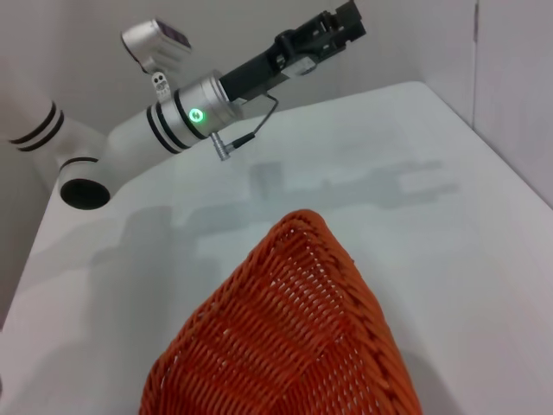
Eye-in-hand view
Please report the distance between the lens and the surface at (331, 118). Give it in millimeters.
Approx. 837 millimeters
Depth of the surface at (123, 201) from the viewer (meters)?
Approx. 0.751 meters
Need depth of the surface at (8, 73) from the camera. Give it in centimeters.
Approx. 47.0 centimeters
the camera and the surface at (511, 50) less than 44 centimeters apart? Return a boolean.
False
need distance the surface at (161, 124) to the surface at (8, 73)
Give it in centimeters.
Approx. 14.0 centimeters
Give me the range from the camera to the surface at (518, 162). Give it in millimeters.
Approx. 629 millimeters
